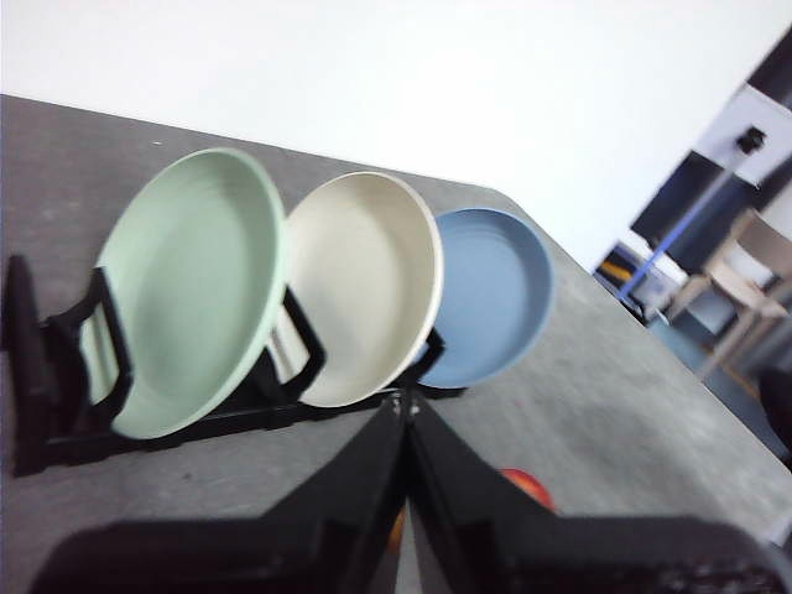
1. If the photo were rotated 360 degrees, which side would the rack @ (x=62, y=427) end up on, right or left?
Left.
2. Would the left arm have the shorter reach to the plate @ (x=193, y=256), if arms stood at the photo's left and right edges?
Yes.
